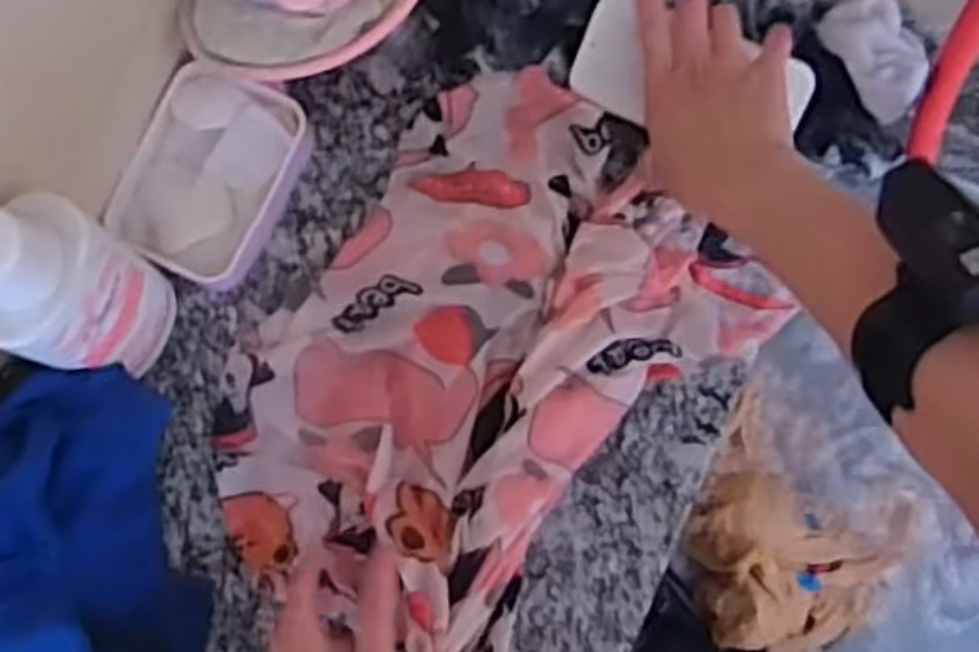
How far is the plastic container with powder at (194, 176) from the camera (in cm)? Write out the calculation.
Edges: (258, 83), (164, 271)
True size ≈ 13.2 cm
Size in pixels = √((258 − 164)² + (271 − 83)²) = 210 px
Focal length ≈ 1100 px
Distance from the camera = focal length × true size ÷ size in pixels = 1100 × 13.2 ÷ 210 = 69.1 cm
